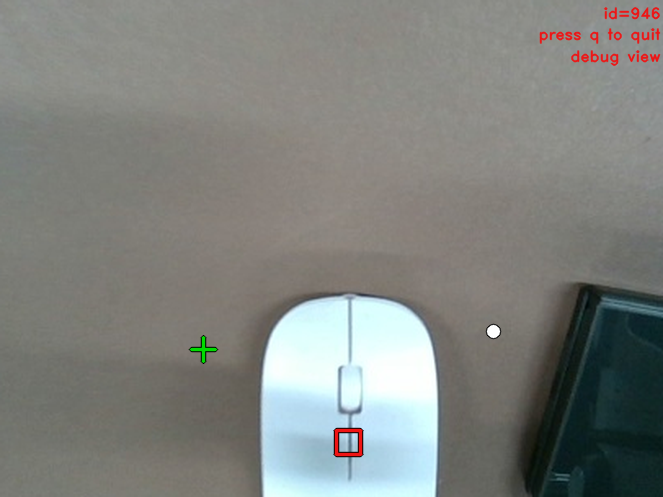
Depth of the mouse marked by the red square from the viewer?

19.4cm

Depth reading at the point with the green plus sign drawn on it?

21.5cm

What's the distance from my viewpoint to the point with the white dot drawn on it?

21.2cm

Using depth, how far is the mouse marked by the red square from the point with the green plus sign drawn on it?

6.0cm

